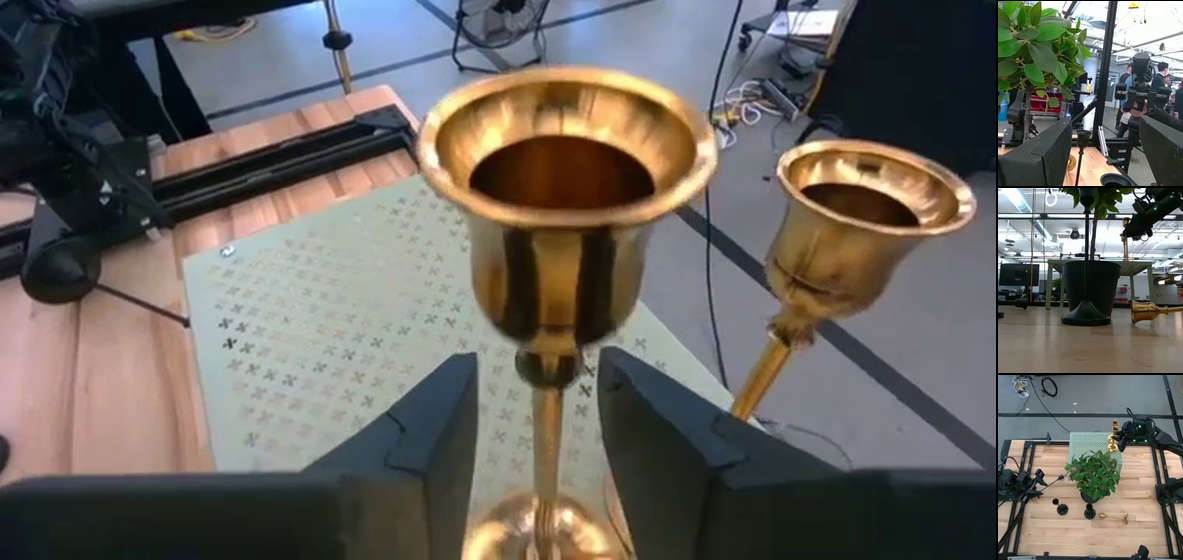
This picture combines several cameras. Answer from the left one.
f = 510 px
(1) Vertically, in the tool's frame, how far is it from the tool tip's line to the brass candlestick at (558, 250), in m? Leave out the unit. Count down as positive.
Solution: -0.037
